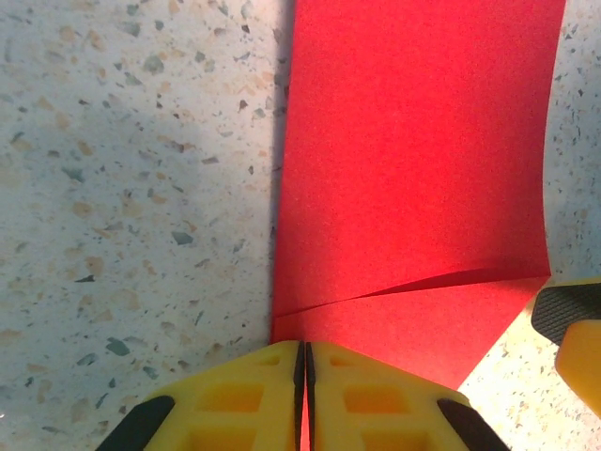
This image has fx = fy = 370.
Along the camera's viewing axis, the surface at [171, 50] is 7.2 cm out.
The depth offset of the surface at [345, 233] relative to the surface at [50, 15] is 3.2 cm.
From the viewpoint of this photo, the surface at [146, 147] is 7.3 cm away.
The surface at [329, 149] and the surface at [97, 316] sit about 6.3 cm from each other.
The image puts the surface at [258, 256] at a depth of 8.6 cm.
Relative to the camera, the surface at [329, 149] sits at a depth of 8.9 cm.
The distance between the lens and the surface at [97, 316] is 7.4 cm.
